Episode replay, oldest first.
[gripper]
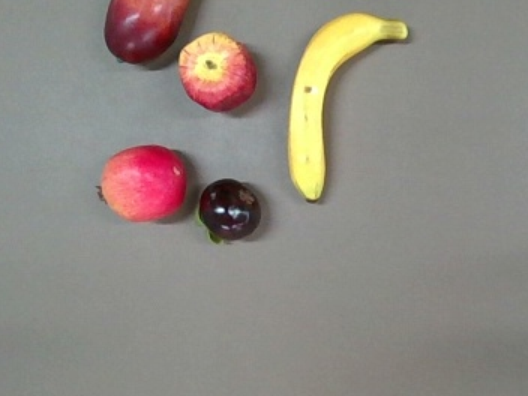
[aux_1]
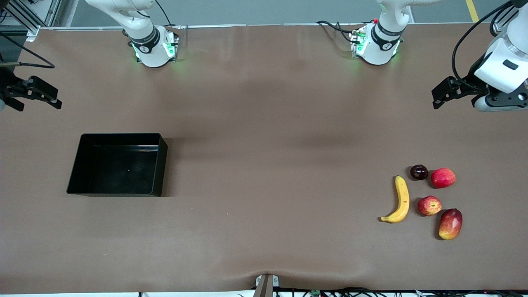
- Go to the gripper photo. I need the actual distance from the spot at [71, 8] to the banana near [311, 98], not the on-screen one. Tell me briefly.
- Close to 27.3 centimeters.
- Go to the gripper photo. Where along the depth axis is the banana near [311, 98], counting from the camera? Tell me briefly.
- Close to 56.4 centimeters.
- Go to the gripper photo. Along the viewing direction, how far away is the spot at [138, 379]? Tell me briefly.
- That's 64.7 centimeters.
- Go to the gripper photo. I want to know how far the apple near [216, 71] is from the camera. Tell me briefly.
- 55.8 centimeters, roughly.
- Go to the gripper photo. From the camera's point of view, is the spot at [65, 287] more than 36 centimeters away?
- Yep
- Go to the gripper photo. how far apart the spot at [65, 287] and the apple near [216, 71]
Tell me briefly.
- Looks like 29.3 centimeters.
